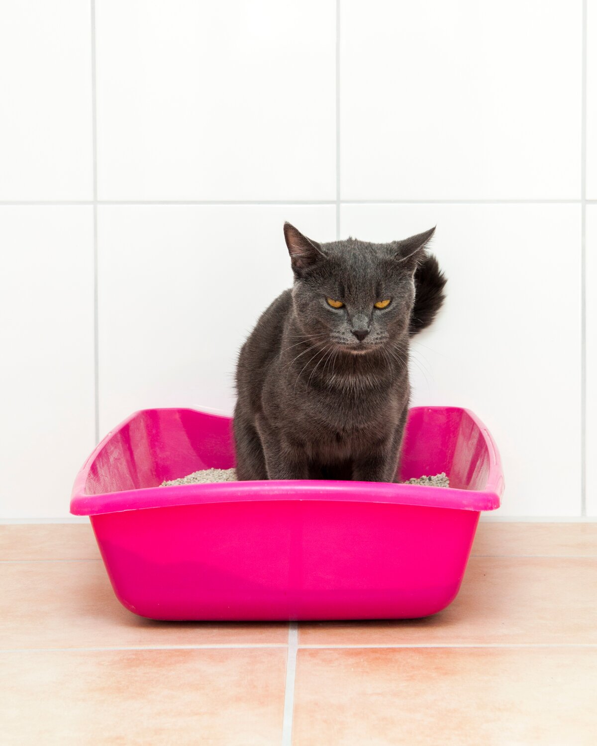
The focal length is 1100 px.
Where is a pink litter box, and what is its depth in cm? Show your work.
Position in the image: (282, 523)
Edge pixels: (73, 511), (494, 508)
Apparent size = sqrt((494 - 73)^2 + (511 - 508)^2) = 421 px
Real size ≈ 34.3 cm
Depth = focal length * real size / apparent size = 1100 * 34.3 / 421 = 89.6 cm
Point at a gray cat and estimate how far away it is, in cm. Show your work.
Position in the image: (334, 362)
Edge pixels: (283, 478), (386, 243)
Apparent size = sqrt((386 - 283)^2 + (478 - 243)^2) = 257 px
Real size ≈ 23.8 cm
Depth = focal length * real size / apparent size = 1100 * 23.8 / 257 = 101.9 cm
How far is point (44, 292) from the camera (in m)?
1.264
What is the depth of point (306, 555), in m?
0.891
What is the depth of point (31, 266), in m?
1.264
